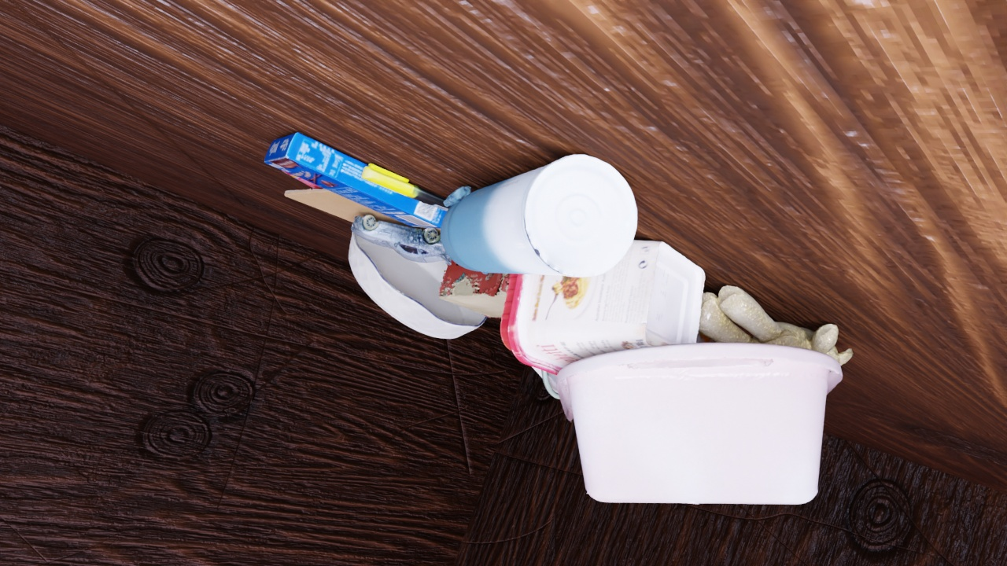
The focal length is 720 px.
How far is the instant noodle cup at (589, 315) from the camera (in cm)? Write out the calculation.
Edge pixels: (500, 328), (704, 283)
Real size across the view ~ 16.2 cm
Apparent size = sqrt((704 - 500)**2 + (328 - 283)**2) = 209 px
Depth = focal length * real size / apparent size = 720 * 16.2 / 209 = 55.8 cm
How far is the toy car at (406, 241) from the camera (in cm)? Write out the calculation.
Edge pixels: (351, 229), (444, 248)
Real size across the view ~ 10.6 cm
Apparent size = sqrt((444 - 351)**2 + (248 - 229)**2) = 95 px
Depth = focal length * real size / apparent size = 720 * 10.6 / 95 = 80.3 cm
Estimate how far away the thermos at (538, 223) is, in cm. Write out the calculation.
Edge pixels: (443, 218), (638, 218)
Real size across the view ~ 12.8 cm
Apparent size = 638 - 443 = 195 px
Depth = focal length * real size / apparent size = 720 * 12.8 / 195 = 47.3 cm
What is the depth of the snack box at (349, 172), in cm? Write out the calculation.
Edge pixels: (270, 145), (443, 218)
Real size across the view ~ 17.1 cm
Apparent size = sqrt((443 - 270)**2 + (218 - 145)**2) = 188 px
Depth = focal length * real size / apparent size = 720 * 17.1 / 188 = 65.5 cm
